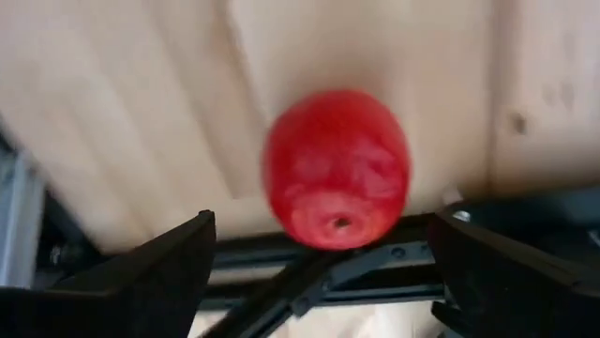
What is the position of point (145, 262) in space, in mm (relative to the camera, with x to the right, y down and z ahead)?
(-33, 20, 67)

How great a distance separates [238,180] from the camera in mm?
220

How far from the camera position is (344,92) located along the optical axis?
0.169 metres

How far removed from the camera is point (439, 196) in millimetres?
209

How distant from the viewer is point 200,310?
0.919ft

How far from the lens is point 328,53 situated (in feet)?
0.554

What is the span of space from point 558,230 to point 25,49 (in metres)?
0.337

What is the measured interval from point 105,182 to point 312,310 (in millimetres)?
214

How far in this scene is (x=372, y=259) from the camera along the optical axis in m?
0.209

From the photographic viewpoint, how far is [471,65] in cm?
16.4

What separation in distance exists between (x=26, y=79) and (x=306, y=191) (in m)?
0.204

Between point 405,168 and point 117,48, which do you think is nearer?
point 405,168

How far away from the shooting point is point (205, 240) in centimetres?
9.5

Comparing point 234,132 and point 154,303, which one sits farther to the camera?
point 234,132

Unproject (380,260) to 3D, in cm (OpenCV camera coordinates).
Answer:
(5.8, 6.3, 21.0)

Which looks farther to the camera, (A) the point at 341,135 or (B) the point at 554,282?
(A) the point at 341,135

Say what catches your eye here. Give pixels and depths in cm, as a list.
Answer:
- red apple (338,169): 12.8 cm

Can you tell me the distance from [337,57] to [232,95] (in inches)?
2.62
